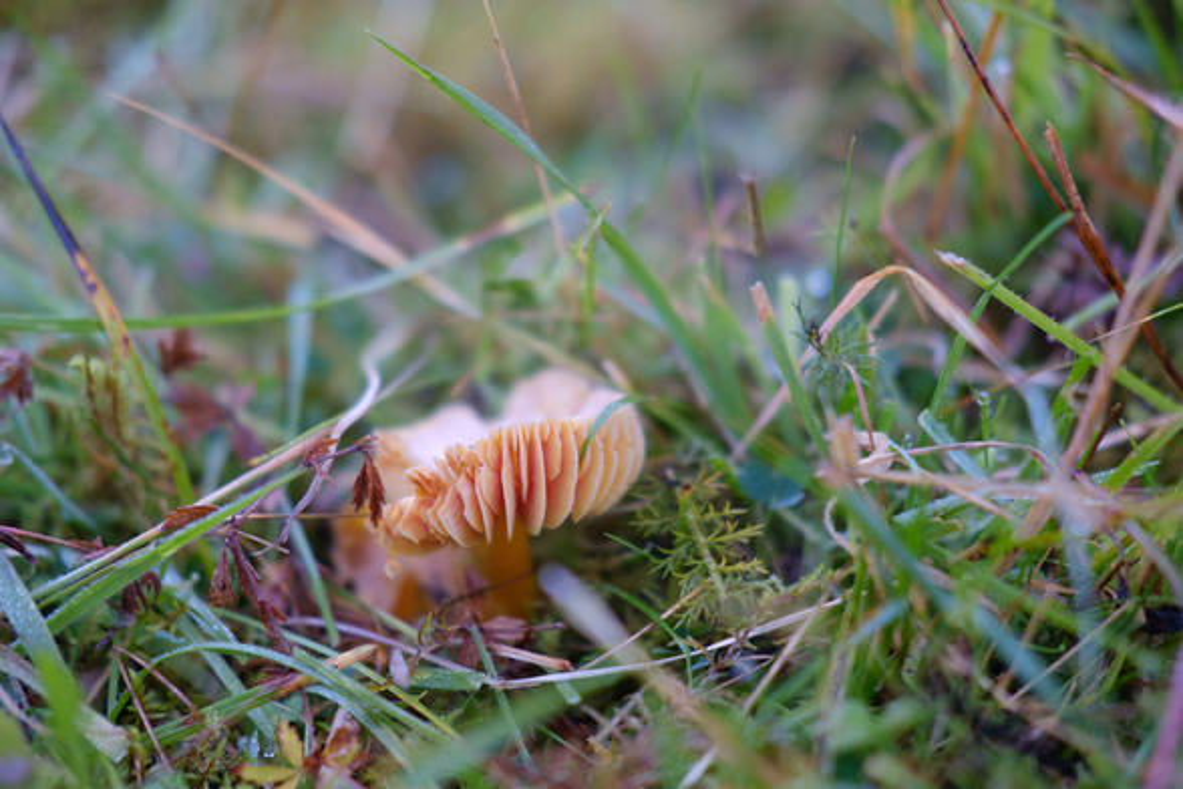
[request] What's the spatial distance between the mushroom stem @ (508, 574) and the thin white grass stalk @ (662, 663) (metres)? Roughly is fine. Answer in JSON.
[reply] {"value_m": 0.03}
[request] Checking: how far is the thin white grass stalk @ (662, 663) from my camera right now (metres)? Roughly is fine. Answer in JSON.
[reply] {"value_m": 0.12}
